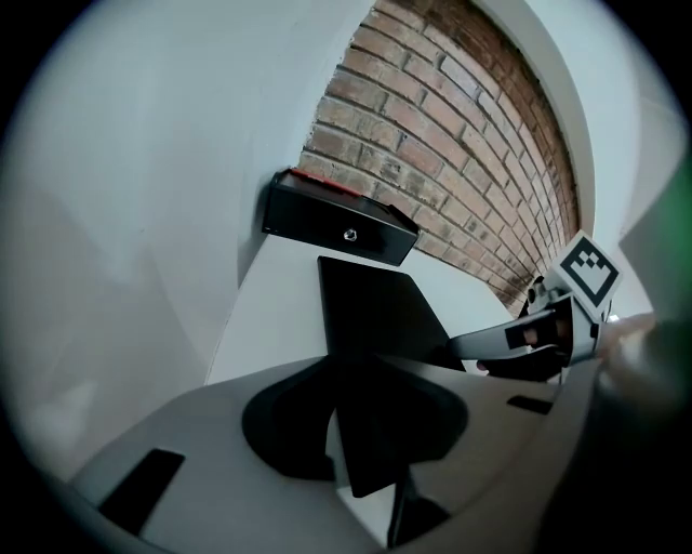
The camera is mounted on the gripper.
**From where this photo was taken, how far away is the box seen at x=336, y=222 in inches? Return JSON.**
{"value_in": 8.7}

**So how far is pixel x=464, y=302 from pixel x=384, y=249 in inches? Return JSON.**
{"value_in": 9.3}

